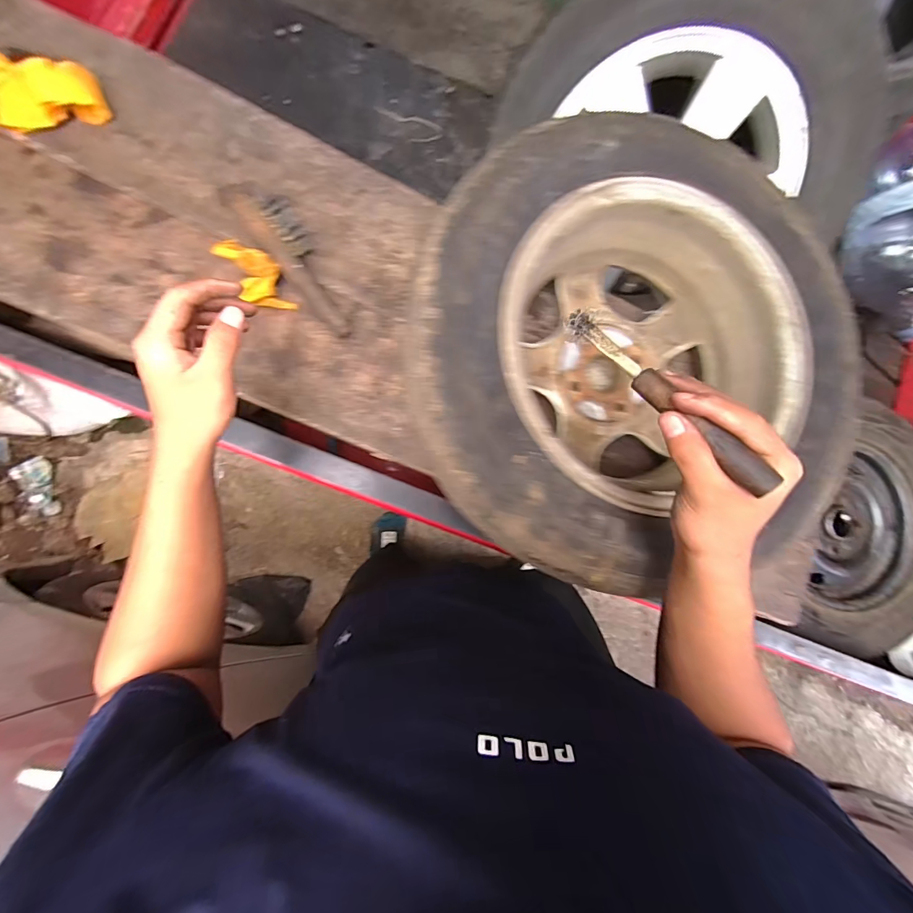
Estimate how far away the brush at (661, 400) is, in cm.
26.9
